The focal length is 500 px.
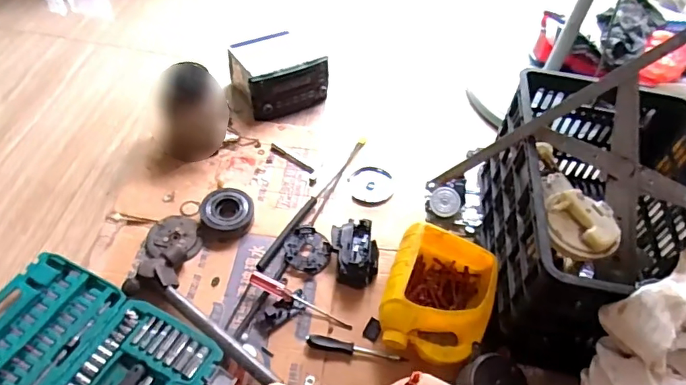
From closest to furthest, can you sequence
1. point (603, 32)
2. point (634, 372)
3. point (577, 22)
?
1. point (634, 372)
2. point (577, 22)
3. point (603, 32)

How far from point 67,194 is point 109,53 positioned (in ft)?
1.85

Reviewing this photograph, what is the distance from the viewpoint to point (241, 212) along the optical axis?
39.82 inches

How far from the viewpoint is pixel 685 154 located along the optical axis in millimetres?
951

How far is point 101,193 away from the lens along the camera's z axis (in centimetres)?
106.1

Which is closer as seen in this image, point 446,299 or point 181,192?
point 446,299

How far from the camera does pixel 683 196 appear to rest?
0.79 meters

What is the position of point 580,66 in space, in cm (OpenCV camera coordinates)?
(64.3, -34.0, 134.3)

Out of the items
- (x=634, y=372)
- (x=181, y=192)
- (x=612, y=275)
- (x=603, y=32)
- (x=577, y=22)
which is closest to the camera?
(x=634, y=372)

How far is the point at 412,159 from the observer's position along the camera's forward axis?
3.787ft

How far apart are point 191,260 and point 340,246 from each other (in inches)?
11.20

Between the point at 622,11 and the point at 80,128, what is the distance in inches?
58.77

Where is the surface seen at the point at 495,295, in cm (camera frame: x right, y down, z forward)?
(26.4, 17.8, 86.2)

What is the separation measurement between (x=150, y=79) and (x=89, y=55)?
0.25m

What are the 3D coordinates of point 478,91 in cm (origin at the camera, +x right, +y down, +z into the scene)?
(38.2, -28.4, 140.0)

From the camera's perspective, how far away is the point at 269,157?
115.9 centimetres

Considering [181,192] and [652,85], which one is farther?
[652,85]

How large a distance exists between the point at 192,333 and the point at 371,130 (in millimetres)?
649

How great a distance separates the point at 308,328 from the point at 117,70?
37.04 inches

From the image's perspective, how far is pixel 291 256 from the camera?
3.142 feet

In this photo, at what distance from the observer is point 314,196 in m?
1.08

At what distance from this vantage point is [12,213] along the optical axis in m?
1.01

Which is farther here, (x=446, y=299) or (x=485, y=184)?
(x=485, y=184)
